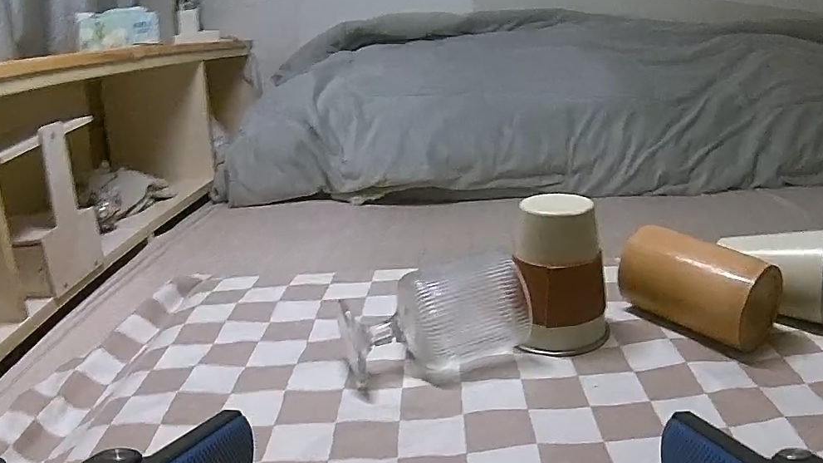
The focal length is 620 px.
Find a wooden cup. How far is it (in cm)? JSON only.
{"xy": [718, 293], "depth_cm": 41.9}
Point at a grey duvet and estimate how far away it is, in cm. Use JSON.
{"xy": [502, 101], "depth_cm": 116.9}
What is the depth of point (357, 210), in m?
1.082
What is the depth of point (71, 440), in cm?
38.5
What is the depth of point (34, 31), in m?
0.959
